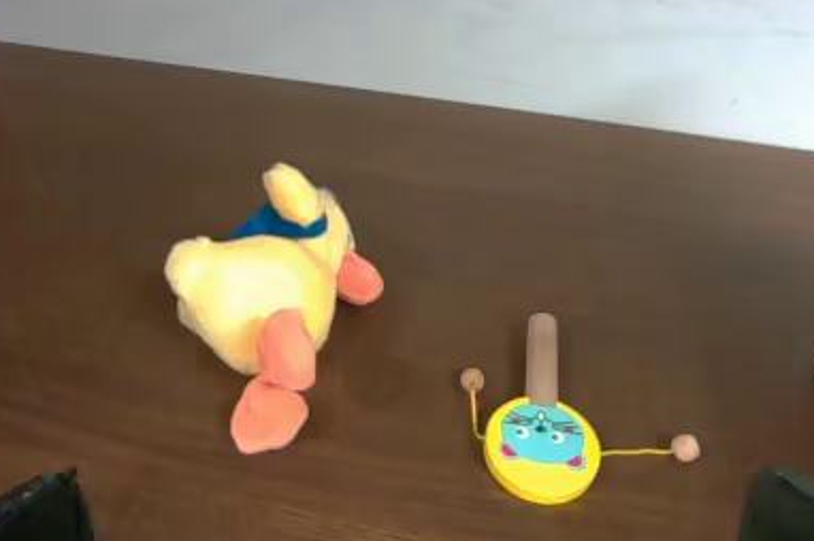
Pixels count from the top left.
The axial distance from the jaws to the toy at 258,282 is 199 mm.
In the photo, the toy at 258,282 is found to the left of the gripper.
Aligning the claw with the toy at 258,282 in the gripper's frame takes 71 mm to the left and 70 mm down.
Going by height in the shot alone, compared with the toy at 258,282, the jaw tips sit lower.
